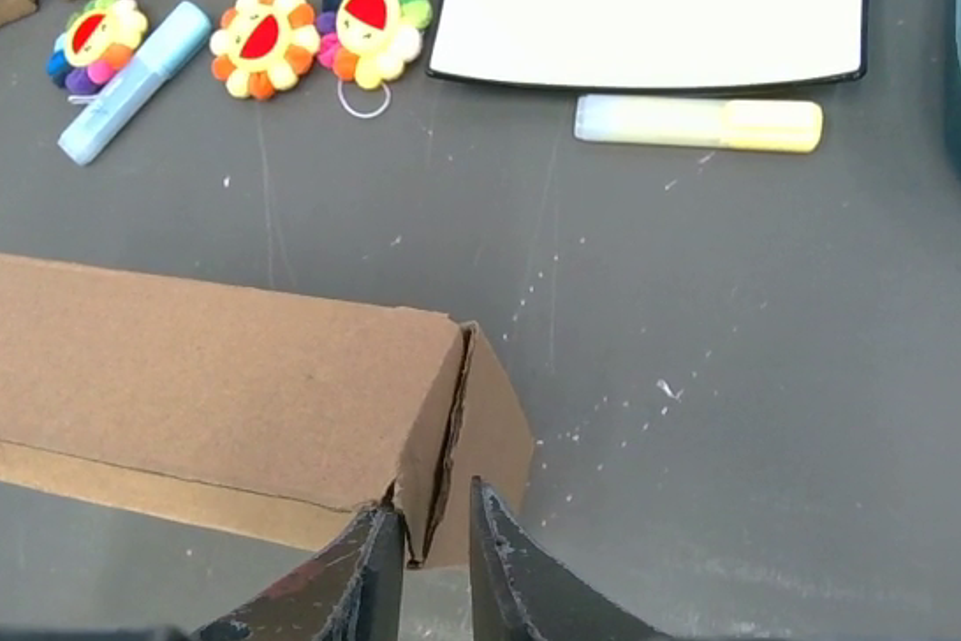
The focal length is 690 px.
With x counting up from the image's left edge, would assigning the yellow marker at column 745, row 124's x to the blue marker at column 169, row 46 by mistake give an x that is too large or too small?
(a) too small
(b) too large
(b)
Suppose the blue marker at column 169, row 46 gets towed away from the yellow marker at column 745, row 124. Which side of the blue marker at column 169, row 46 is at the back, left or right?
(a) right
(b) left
(a)
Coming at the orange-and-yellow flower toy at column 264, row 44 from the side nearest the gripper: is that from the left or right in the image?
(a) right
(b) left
(a)
